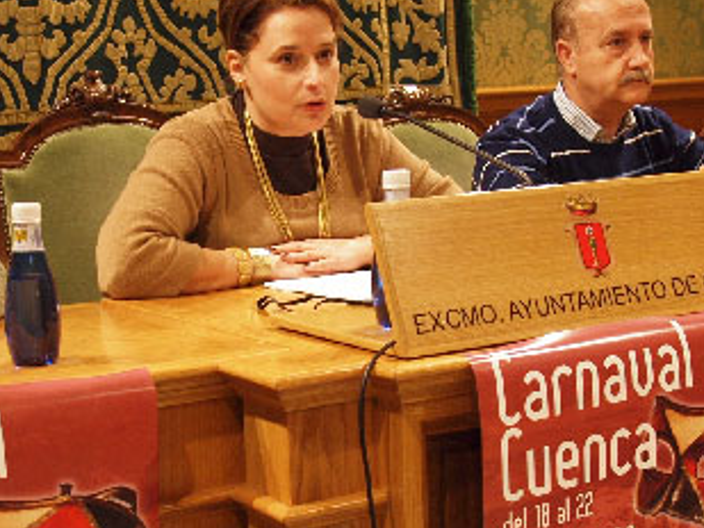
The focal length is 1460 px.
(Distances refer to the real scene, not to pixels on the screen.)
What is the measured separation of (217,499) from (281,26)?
1036 mm

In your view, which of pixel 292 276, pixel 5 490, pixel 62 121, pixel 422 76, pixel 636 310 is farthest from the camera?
pixel 422 76

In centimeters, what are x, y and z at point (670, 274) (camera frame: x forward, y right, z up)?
(180, 38, -1)

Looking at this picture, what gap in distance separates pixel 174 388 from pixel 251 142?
99 centimetres

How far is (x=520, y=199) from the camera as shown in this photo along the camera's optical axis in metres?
1.69

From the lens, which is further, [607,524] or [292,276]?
[292,276]

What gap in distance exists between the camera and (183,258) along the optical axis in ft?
7.28

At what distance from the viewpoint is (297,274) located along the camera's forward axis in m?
2.33

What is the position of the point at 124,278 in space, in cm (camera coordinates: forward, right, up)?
(221, -35, -2)

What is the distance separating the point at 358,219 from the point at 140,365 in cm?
103

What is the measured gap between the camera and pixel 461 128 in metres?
3.19

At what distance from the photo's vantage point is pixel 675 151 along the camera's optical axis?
281 cm

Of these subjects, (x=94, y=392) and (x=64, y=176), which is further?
(x=64, y=176)

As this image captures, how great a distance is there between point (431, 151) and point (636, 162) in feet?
1.61

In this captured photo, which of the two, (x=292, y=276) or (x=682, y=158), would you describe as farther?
(x=682, y=158)

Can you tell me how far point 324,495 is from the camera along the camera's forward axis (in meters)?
1.59

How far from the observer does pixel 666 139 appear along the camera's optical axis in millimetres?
2799

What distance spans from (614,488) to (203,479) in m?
0.47

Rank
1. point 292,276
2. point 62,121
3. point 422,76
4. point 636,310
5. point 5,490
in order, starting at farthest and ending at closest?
point 422,76
point 62,121
point 292,276
point 636,310
point 5,490

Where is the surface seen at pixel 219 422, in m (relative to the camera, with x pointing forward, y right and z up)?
(1.63, -0.15, -0.18)

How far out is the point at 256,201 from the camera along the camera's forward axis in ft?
8.19

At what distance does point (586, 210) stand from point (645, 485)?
33 centimetres

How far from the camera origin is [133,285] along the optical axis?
2.21 meters
